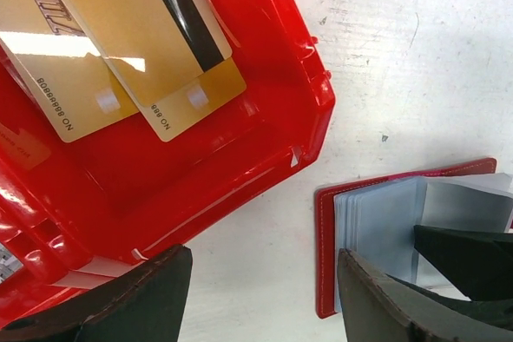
The tan-gold card at x=83, y=99 sits 112 millimetres from the gripper's fingertips.
Relative to the camera, the bright red tray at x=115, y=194 sits at a depth of 204 millimetres.
To line the gripper up with the bright red tray, it needs to move 82 millimetres left.
